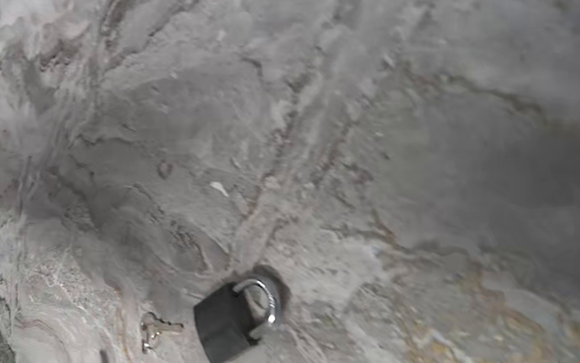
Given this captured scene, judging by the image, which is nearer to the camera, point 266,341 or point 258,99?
point 266,341

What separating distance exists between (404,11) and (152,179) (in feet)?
0.527

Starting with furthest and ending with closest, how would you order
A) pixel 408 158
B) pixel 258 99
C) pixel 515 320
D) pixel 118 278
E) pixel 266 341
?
pixel 118 278, pixel 258 99, pixel 266 341, pixel 408 158, pixel 515 320

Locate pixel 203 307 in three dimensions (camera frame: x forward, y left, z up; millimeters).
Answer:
(226, 44, -61)

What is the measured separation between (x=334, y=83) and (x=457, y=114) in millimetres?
51

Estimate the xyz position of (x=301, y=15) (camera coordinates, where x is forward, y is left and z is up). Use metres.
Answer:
(0.230, -0.002, 0.070)

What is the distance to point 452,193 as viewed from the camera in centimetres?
18.1

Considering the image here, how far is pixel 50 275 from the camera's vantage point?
356 mm

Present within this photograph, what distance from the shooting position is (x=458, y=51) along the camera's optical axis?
0.188 m

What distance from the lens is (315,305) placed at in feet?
0.669

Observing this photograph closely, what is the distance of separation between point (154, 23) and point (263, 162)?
135mm

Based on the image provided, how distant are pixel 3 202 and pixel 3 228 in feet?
0.091

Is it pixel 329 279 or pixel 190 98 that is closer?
pixel 329 279

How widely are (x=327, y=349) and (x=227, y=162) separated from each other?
0.338ft

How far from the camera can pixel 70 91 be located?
0.364 m

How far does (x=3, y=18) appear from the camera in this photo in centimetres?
48.6

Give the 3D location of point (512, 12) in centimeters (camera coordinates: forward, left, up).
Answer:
(18.1, -6.5, 4.8)

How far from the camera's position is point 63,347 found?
33.0cm

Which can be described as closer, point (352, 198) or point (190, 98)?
point (352, 198)

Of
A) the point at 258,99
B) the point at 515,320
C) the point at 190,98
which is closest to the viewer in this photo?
the point at 515,320

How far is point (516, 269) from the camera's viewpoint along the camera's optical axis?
16.7cm

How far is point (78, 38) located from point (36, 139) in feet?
0.350

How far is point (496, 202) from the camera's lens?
0.569 feet
